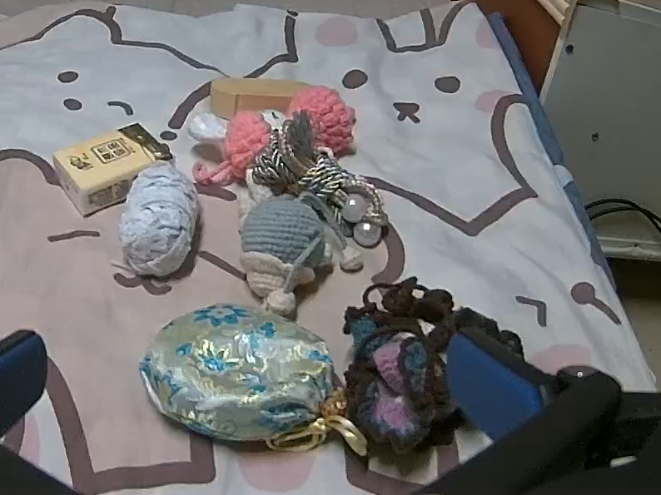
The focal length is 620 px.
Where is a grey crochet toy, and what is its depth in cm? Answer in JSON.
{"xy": [287, 236], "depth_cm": 35.0}
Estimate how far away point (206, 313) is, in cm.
32.2
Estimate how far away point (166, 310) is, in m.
0.352
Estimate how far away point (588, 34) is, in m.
0.453
